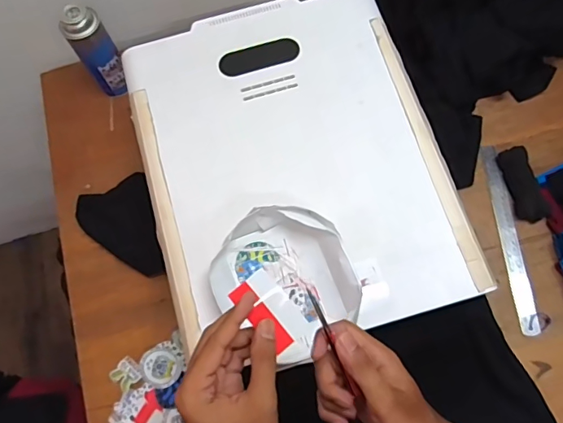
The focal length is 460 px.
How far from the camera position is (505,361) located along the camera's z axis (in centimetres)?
66.7

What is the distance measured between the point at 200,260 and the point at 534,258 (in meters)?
0.55

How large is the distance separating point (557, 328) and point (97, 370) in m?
0.72

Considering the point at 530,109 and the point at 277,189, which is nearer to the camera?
the point at 277,189

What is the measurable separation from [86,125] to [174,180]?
35.1 cm

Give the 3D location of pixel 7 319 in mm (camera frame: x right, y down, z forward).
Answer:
(-934, 369, 1576)

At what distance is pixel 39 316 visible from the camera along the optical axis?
5.279 ft

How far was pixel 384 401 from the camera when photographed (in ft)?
1.20

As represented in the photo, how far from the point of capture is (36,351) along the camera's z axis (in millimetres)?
1565

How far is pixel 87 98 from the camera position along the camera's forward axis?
89.9 cm

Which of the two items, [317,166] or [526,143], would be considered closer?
[317,166]

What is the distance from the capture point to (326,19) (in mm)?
711

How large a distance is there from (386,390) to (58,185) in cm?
70.1

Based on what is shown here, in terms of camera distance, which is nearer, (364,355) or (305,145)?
(364,355)

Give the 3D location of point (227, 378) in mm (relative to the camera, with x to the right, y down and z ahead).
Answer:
(-46, 142, 389)

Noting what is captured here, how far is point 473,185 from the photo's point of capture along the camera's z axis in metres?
0.80

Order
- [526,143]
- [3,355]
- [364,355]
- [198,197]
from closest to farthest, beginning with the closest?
[364,355], [198,197], [526,143], [3,355]

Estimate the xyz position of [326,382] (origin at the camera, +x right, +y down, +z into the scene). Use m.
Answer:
(0.040, 0.149, 0.397)

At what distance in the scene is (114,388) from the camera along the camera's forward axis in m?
0.71

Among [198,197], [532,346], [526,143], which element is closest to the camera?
[198,197]

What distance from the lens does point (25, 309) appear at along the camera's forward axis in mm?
1599

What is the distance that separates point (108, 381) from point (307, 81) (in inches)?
21.63

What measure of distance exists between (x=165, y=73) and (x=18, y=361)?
4.259ft
